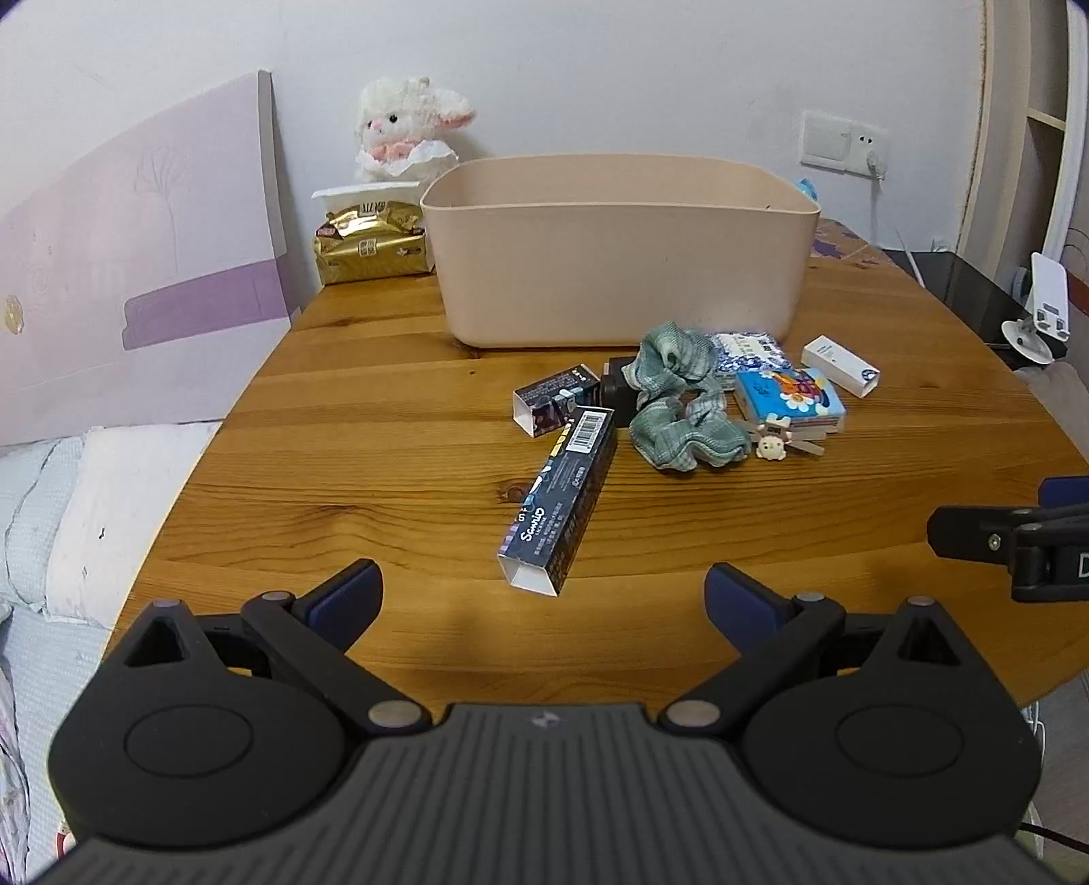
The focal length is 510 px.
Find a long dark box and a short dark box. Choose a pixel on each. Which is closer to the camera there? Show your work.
Long dark box: at (562, 508), depth: about 23.7 cm
Short dark box: at (555, 398), depth: about 30.2 cm
Depths: 23.7 < 30.2
Closer: long dark box
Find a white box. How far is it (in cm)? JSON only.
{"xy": [841, 364], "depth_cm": 33.4}
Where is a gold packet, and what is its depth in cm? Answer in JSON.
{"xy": [371, 242], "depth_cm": 50.1}
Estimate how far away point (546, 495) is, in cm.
24.4
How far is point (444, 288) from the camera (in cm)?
35.5
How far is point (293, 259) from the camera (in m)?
0.700
